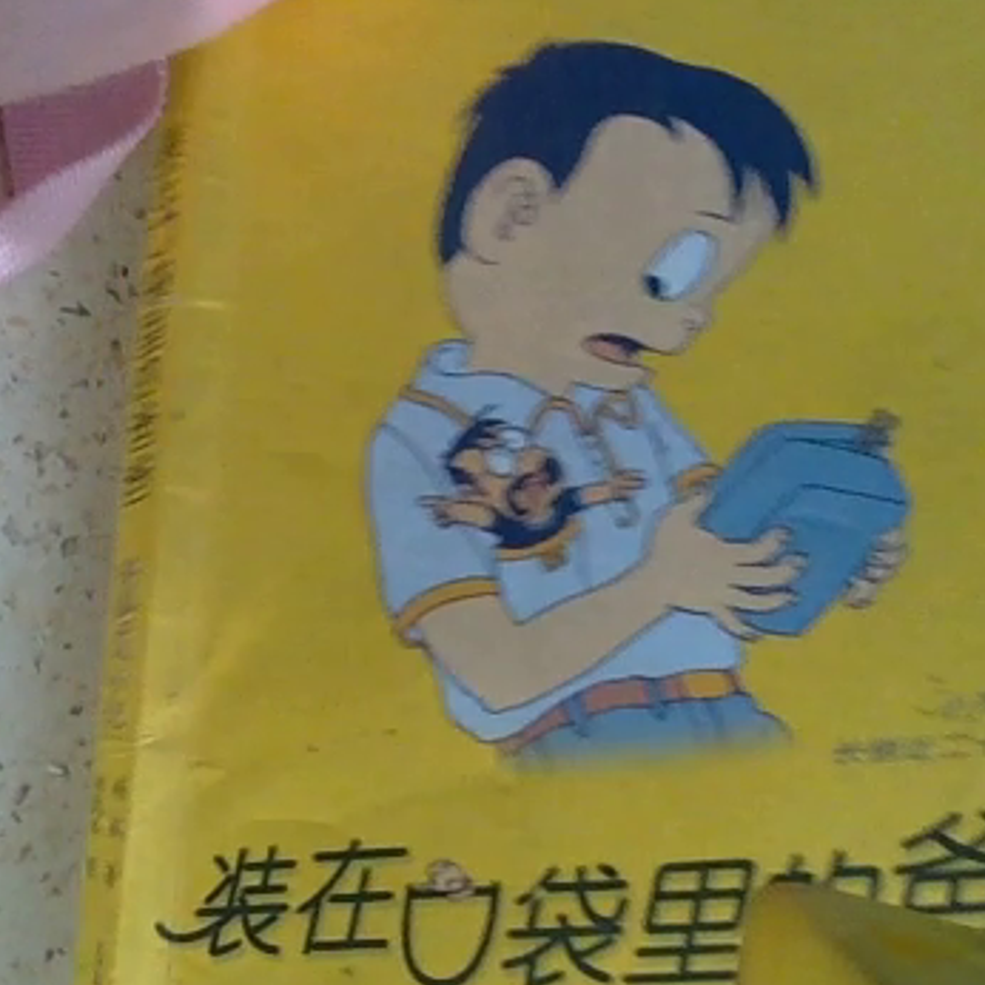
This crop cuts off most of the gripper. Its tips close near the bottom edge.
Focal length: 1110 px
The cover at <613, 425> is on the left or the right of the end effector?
Right
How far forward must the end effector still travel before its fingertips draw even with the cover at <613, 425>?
Around 0.073 m
